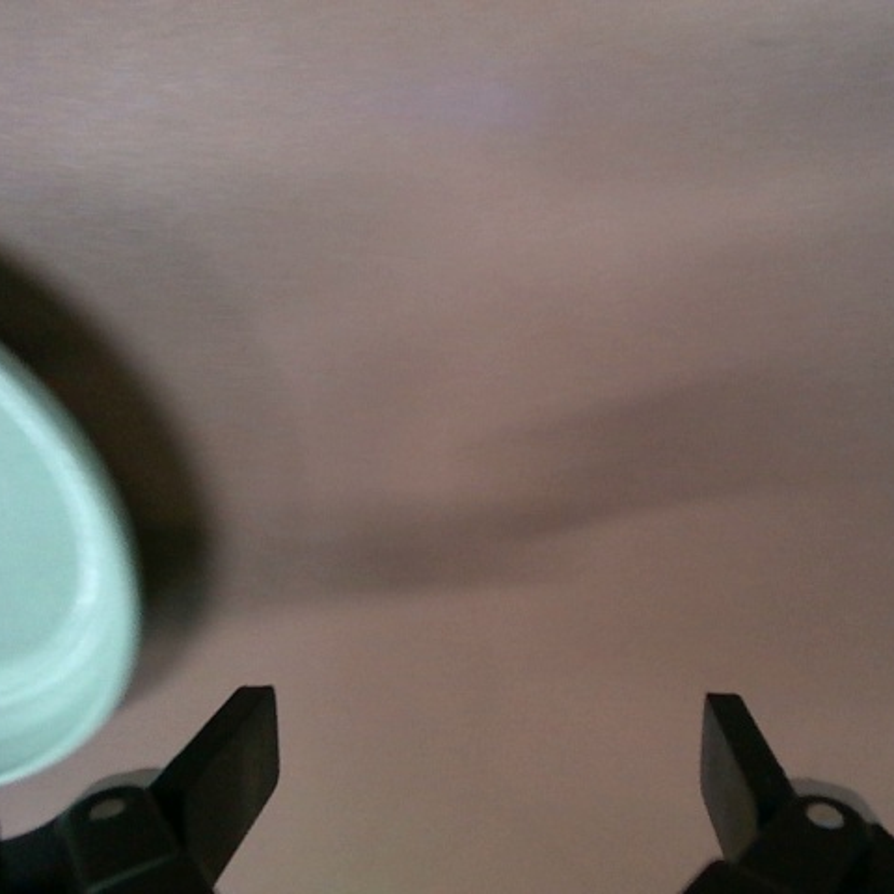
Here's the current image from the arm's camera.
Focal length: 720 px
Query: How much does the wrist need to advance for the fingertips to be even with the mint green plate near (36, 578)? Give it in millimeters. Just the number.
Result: 71
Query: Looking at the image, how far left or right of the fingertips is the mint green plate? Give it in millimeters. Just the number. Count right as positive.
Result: -153
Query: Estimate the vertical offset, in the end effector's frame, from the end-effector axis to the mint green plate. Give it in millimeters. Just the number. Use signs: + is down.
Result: -16
